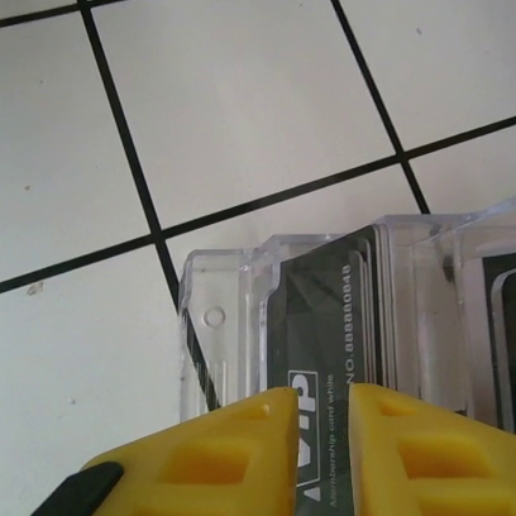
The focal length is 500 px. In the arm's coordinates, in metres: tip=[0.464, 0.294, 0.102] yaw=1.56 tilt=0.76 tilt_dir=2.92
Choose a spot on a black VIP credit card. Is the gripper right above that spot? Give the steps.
Black VIP credit card: at (328, 313)
Where the gripper would land: (302, 404)
Error right in the picture ≈ 0.006 m
Error up in the picture ≈ 0.021 m
Picture right, in the arm's axes = (cos(yaw), sin(yaw)) = (cos(1.56), sin(1.56)) = (0.011, 1.000)
Picture up, in the arm's axes = (-sin(yaw), cos(yaw)) = (-1.000, 0.011)
Move = error right * picture right + error up * picture up = 0.006 * (0.011, 1.000) + 0.021 * (-1.000, 0.011) = (-0.021, 0.006) m
Goal = tip + move = (0.464, 0.294) + (-0.021, 0.006) = (0.443, 0.300) m
Length of the move = sqrt((-0.021)^2 + 0.006^2) = 0.022 m
Lined up (within 0.02 m)? 0.022 >= 0.02, so no
